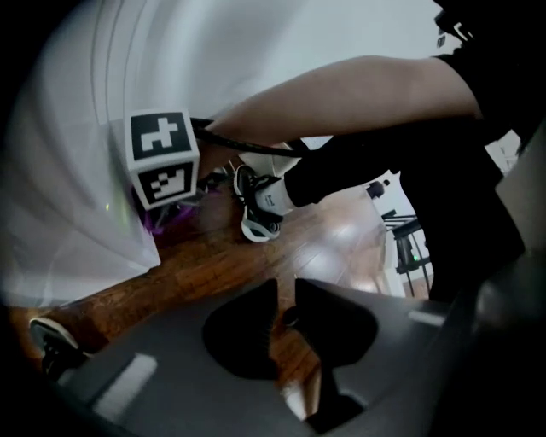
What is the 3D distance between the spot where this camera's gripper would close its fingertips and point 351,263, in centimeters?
76.0

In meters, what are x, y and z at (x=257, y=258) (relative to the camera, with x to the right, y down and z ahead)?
(-0.057, 0.117, 0.353)

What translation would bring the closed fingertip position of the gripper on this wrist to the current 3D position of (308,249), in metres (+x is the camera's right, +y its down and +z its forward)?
(0.116, 0.077, 0.387)

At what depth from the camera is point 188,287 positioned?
0.737ft

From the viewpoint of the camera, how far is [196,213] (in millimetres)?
290

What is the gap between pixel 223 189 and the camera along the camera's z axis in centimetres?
36.4

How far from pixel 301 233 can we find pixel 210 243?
0.341m

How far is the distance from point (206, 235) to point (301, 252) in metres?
0.331

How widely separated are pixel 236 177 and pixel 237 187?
0.117 feet

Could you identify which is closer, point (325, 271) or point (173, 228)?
point (173, 228)

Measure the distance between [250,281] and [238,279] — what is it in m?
0.034

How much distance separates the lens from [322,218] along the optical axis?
646mm

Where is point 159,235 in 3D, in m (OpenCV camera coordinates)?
(-0.255, 0.040, 0.222)

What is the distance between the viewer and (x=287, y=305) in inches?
13.78

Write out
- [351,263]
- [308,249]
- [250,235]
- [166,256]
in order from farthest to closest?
[351,263] → [308,249] → [250,235] → [166,256]

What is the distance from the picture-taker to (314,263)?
48.9cm

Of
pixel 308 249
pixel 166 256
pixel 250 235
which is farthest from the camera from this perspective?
pixel 308 249

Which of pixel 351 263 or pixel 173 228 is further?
pixel 351 263

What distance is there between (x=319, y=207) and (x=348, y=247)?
0.321 meters

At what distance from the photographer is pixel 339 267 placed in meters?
0.588

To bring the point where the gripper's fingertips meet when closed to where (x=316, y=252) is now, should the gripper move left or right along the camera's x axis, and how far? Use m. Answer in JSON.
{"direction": "right", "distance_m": 0.161}

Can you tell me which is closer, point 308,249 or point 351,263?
point 308,249

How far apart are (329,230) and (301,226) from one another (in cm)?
22.4

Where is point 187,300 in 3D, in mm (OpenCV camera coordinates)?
(-191, 177, 212)

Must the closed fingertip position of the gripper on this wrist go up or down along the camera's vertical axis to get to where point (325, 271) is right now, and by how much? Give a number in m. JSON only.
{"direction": "down", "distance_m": 0.185}

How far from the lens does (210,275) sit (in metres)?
0.262

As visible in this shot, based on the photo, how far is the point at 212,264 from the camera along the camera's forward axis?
274 millimetres
